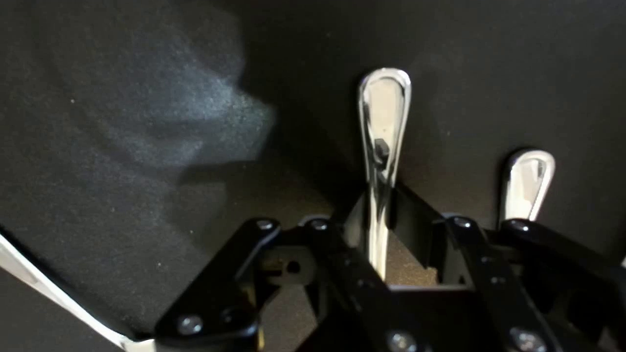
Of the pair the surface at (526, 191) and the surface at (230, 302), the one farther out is the surface at (526, 191).
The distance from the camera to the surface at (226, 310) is 8.6cm.
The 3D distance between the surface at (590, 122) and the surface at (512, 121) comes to 3.9cm.
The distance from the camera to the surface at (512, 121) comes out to 16.3cm.
